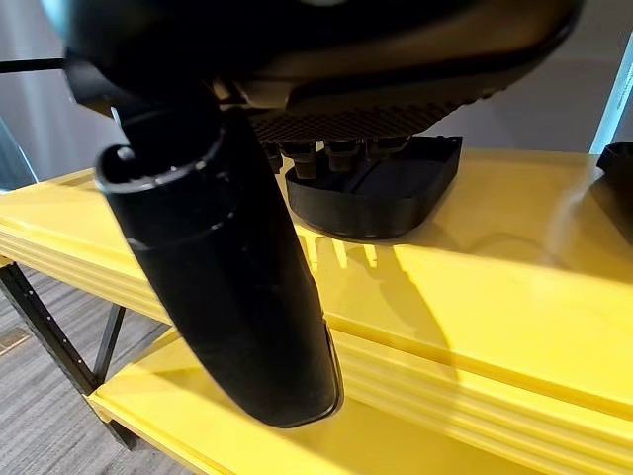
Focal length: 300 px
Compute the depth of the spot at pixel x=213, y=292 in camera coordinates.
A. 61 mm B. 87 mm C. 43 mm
A.
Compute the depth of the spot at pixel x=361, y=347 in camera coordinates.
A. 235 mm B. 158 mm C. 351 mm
B.
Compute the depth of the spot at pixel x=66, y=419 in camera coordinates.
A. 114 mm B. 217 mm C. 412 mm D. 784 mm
D.
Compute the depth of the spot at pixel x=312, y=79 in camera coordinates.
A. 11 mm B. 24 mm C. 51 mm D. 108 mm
C.
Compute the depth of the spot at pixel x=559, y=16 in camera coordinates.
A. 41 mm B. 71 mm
A.
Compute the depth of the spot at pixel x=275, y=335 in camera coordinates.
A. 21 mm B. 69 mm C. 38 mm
B.
